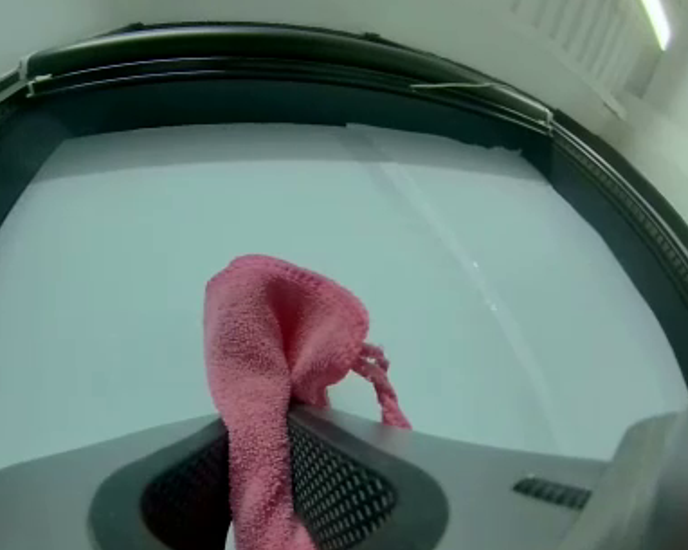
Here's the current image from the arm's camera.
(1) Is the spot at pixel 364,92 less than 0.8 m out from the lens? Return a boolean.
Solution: true
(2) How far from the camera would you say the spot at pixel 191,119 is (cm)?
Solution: 27.0
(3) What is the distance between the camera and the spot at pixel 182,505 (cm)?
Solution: 5.5
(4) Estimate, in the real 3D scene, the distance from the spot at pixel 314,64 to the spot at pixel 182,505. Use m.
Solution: 0.384
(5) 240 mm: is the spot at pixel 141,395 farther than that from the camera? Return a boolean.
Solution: false
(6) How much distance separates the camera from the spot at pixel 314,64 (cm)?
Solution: 27.4
